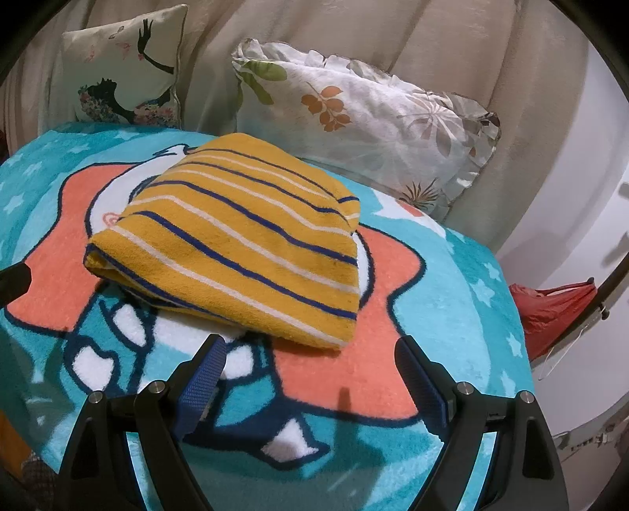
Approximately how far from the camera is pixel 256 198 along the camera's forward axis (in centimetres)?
19.1

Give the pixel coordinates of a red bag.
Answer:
[550,310]

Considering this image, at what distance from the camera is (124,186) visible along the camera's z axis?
0.23 metres

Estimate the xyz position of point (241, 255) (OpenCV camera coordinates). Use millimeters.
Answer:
(-51, -11, 172)

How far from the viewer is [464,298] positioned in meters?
0.30

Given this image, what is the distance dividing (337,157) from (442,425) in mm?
413

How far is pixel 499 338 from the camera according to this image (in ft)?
0.91

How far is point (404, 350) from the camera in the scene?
0.331 feet

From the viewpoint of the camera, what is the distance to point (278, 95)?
317 millimetres

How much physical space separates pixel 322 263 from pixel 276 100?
0.31 metres

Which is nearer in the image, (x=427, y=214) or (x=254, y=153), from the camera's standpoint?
(x=254, y=153)

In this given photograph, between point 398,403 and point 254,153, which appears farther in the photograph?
point 254,153

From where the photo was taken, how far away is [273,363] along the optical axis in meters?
0.17

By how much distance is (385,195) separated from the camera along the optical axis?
415mm

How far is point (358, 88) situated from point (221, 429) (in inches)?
17.76

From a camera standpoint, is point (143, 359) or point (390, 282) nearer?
point (143, 359)

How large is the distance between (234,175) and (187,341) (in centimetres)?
14.6

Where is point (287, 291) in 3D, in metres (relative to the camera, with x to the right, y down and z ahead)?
(-0.017, 0.015, 0.176)
